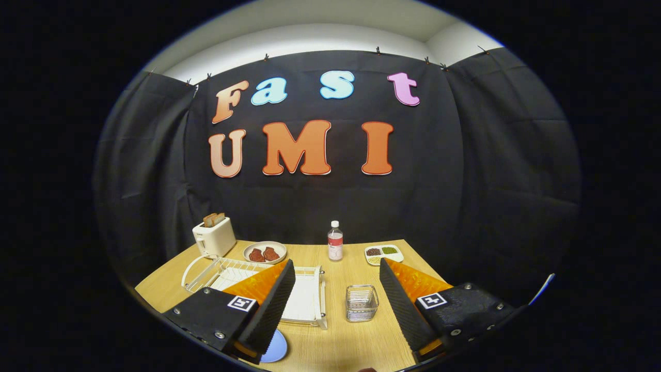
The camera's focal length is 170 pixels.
Question: Checking: how far is the dish rack at [309, 300] from my camera right now? Use a full sentence.
Answer: The camera sees the dish rack at [309, 300] at a depth of 392 mm.

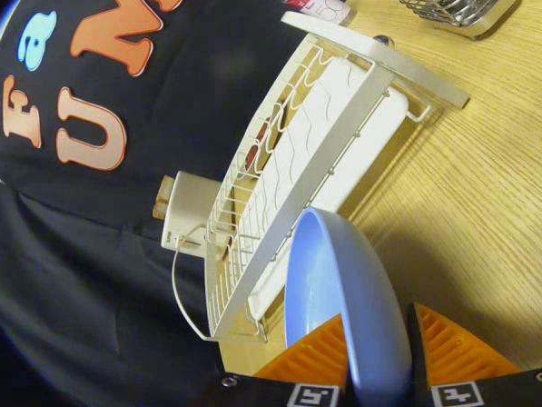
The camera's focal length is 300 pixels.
Question: Checking: how far is point [487, 262] from my camera right now? Use a full sentence.
Answer: The camera sees point [487, 262] at a depth of 135 mm.

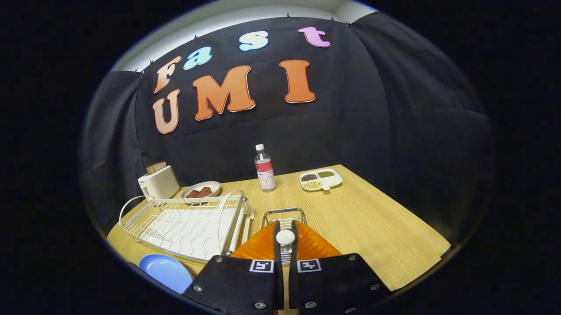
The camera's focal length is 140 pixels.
Question: Checking: how far is the white soap at [285, 237] from my camera right now? Use a full sentence.
Answer: The camera sees the white soap at [285, 237] at a depth of 99 mm.

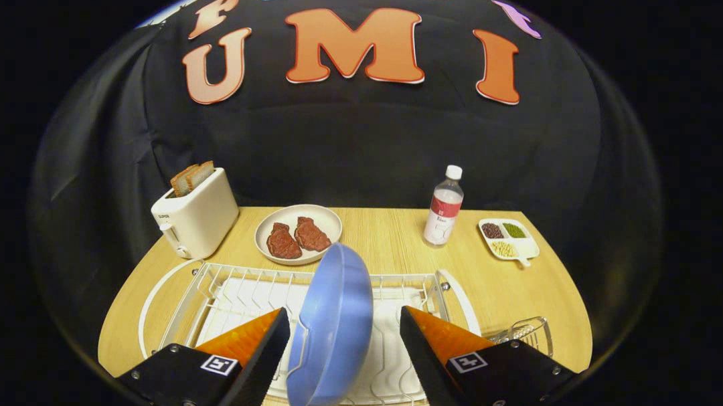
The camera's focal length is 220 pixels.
Question: Checking: how far is point [214, 148] from my camera right now? Use a full sentence.
Answer: The camera sees point [214, 148] at a depth of 597 mm.

